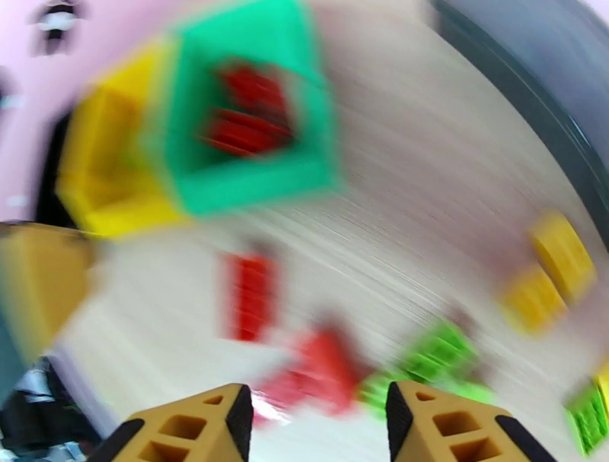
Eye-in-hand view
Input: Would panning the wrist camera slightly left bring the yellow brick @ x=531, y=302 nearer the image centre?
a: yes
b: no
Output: b
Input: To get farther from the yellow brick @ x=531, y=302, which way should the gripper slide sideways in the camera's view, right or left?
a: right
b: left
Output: b
